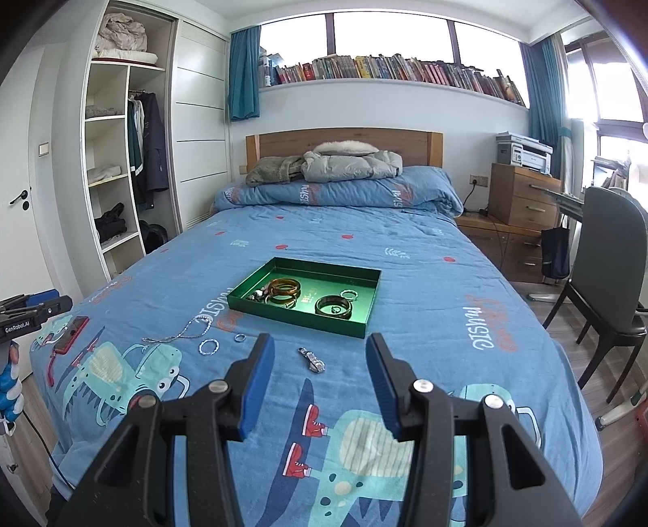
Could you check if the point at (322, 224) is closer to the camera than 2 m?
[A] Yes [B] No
A
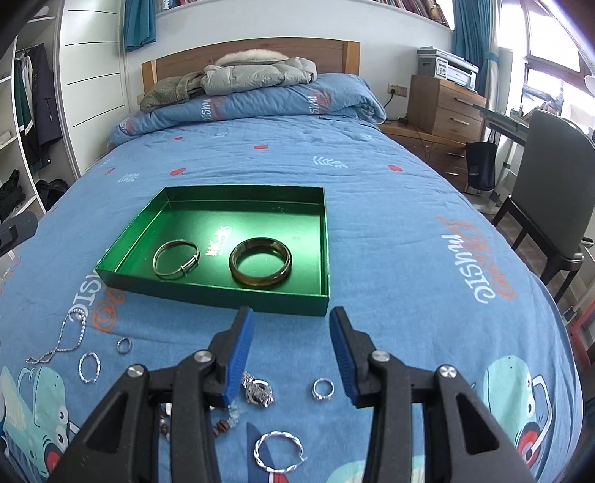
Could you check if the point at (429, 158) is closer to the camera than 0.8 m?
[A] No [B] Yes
A
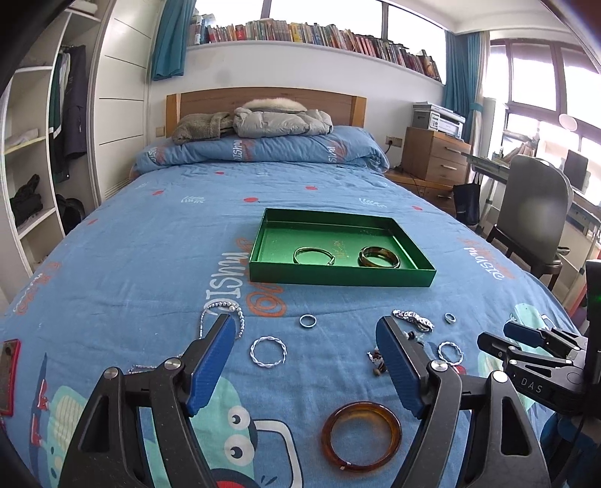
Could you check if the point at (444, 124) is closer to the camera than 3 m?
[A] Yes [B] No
A
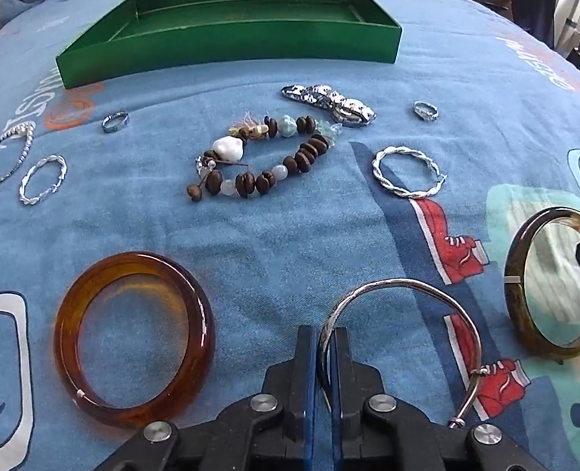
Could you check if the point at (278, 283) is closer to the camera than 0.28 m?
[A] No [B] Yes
B
